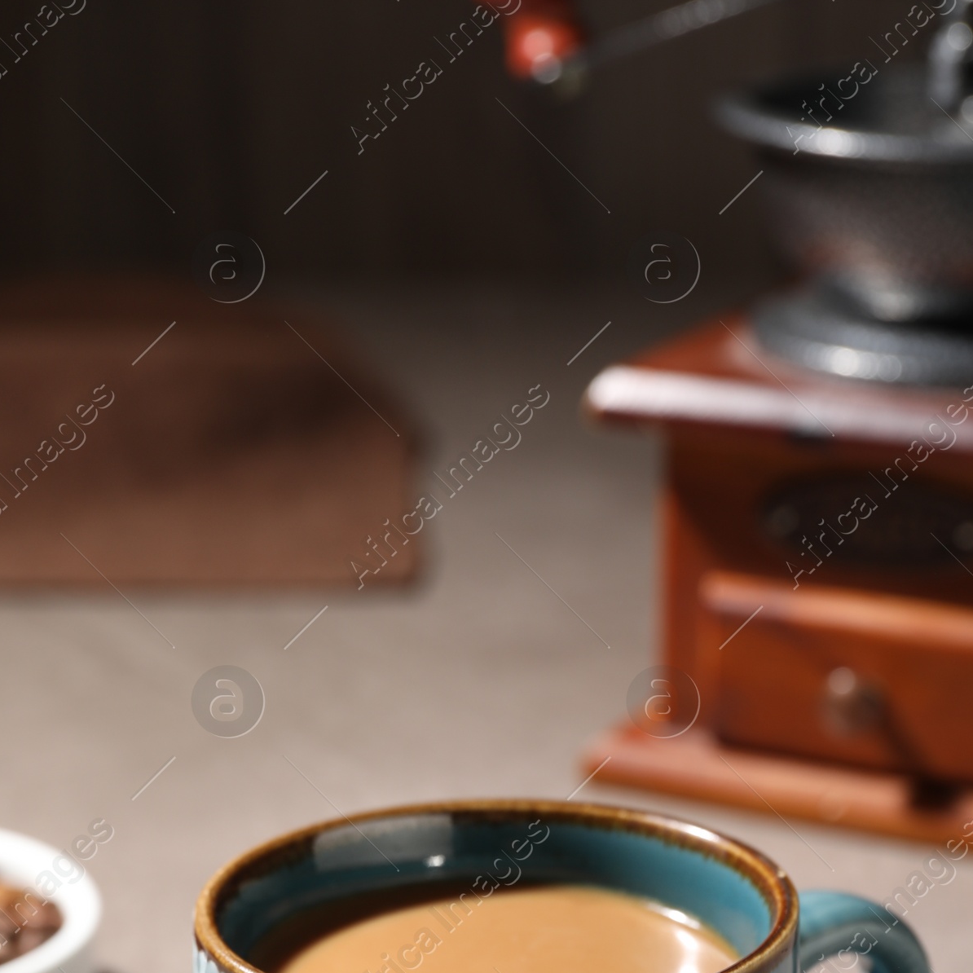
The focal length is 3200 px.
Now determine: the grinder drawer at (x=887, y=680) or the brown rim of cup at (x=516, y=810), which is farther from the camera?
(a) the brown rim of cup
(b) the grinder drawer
(b) the grinder drawer
